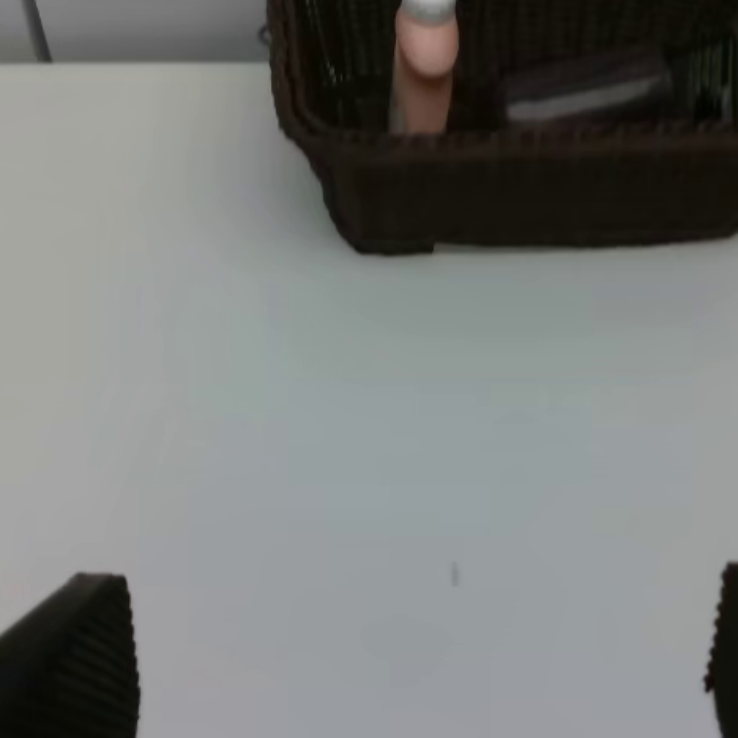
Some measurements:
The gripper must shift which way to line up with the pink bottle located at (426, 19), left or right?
right
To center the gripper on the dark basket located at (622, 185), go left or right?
right
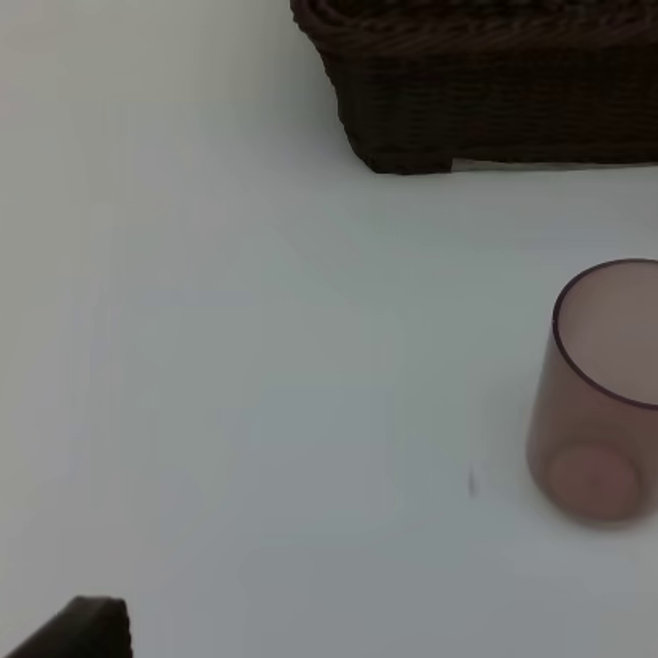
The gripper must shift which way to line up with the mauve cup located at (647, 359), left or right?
right
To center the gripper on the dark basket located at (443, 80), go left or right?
right
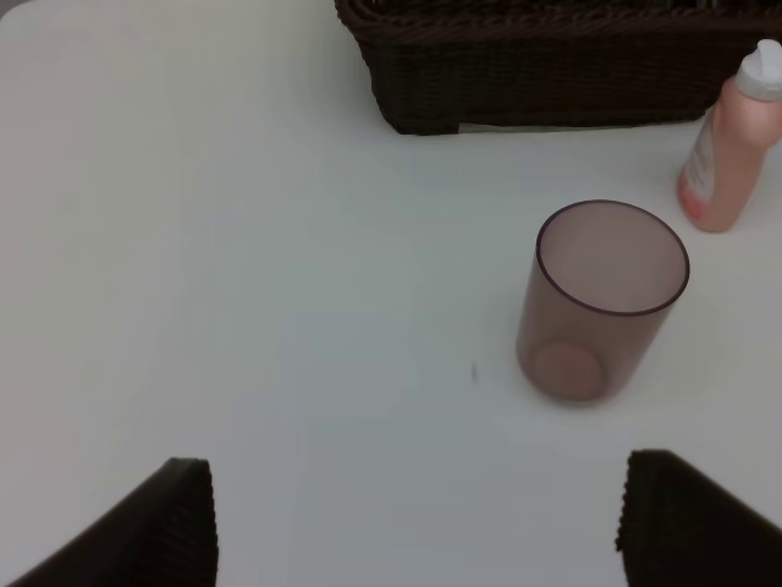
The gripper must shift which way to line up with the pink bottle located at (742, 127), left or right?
right
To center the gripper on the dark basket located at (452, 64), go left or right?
right
